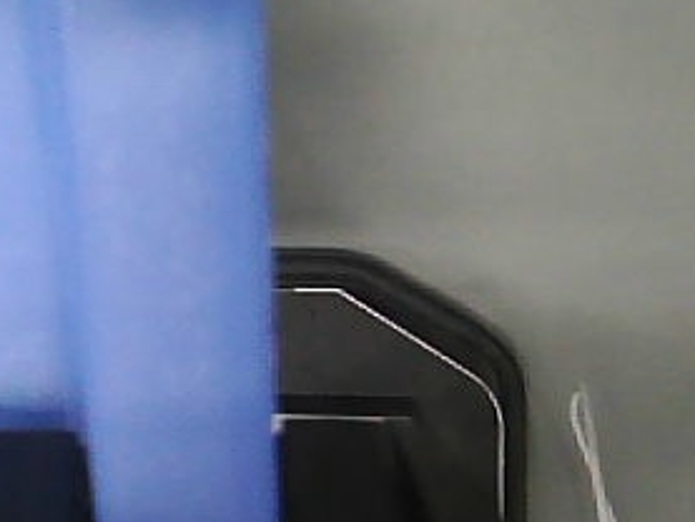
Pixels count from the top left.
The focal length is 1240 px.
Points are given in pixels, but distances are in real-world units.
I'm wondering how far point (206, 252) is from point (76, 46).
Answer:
1.6cm
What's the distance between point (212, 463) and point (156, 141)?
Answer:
2.4cm
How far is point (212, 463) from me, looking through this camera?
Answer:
8.9cm
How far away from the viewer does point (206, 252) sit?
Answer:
8.3cm
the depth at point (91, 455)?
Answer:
9.2cm
